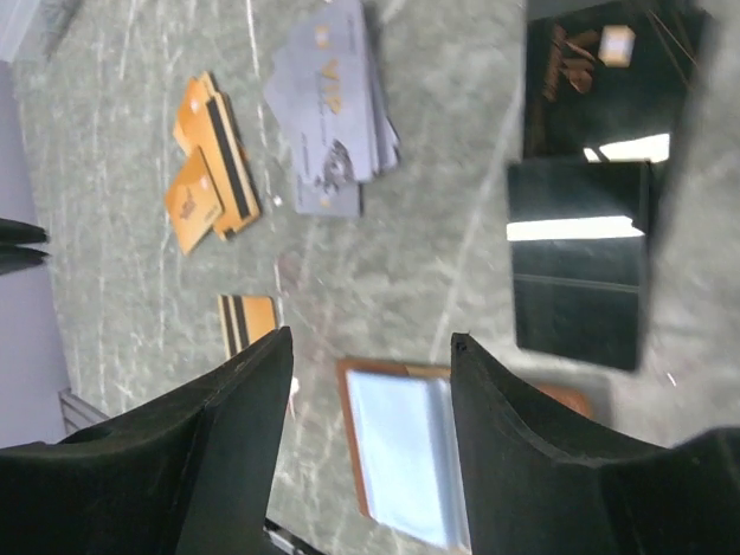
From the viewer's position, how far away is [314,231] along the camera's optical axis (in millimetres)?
314

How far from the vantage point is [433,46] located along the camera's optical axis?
234 millimetres

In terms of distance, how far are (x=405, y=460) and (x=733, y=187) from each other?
201 mm

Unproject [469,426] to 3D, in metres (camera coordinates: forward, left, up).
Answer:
(0.107, -0.021, -0.031)

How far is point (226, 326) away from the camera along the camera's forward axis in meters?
0.403

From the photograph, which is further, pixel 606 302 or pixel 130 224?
pixel 130 224

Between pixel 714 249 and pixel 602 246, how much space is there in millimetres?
37

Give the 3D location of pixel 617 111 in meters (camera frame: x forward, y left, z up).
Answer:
(0.179, -0.088, 0.059)

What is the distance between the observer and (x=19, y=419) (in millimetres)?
715

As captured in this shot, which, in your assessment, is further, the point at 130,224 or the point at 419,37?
the point at 130,224

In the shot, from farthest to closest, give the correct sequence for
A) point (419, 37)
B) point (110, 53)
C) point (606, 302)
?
point (110, 53) > point (419, 37) > point (606, 302)

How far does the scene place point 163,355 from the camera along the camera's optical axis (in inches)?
19.55

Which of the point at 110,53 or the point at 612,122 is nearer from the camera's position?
the point at 612,122

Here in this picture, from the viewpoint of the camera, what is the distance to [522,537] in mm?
66

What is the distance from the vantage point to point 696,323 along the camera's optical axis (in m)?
0.181

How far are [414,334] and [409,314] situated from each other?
0.44 inches

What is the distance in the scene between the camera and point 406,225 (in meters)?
0.265

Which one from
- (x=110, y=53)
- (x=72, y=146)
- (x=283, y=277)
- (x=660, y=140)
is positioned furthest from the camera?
(x=72, y=146)

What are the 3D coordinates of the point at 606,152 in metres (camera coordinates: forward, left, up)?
(0.184, -0.087, 0.046)

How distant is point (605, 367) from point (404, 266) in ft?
0.361

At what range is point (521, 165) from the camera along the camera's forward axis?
20.6cm

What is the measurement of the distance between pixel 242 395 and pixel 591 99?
0.162m

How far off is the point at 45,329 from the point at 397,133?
2.220 feet
